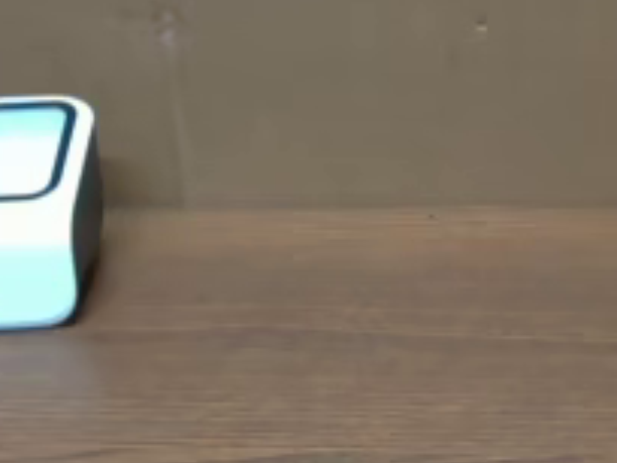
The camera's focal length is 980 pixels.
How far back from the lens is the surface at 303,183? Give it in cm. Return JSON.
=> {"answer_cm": 65.5}
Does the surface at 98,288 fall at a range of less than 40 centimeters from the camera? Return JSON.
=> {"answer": false}
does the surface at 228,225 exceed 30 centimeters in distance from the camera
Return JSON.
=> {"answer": true}
